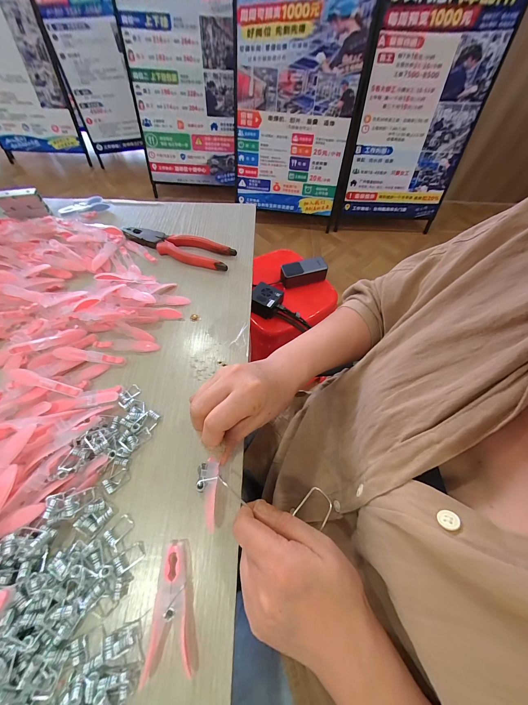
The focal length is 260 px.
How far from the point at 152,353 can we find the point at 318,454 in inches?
9.49

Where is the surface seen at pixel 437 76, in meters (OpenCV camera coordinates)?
(0.978, -1.551, 1.460)

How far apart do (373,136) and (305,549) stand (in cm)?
178.0

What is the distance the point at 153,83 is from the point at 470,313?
2.010m

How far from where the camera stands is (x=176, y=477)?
0.254 metres

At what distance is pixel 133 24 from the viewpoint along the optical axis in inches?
50.75

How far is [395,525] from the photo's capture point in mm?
169

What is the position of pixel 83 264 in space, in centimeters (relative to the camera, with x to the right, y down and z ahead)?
(-25.9, -12.7, 37.2)

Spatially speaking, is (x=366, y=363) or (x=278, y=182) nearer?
(x=366, y=363)

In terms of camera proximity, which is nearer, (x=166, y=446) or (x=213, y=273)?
(x=166, y=446)

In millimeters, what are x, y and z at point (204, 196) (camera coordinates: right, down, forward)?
(-398, -1046, 1736)

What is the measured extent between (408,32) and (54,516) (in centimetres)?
222.5

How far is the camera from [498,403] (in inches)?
6.28

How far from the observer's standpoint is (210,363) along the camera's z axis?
1.024ft

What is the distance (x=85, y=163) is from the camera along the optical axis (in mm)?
1940

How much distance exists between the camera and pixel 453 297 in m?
0.212

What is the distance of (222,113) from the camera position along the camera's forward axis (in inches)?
54.97

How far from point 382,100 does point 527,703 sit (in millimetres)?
1847

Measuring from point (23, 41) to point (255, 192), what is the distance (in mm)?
1648

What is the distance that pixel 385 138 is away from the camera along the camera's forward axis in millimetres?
1355

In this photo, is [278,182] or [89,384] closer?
[89,384]

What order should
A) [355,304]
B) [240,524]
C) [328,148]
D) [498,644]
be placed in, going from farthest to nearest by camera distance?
[328,148], [355,304], [240,524], [498,644]

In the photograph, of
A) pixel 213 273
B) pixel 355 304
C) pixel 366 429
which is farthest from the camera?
pixel 213 273
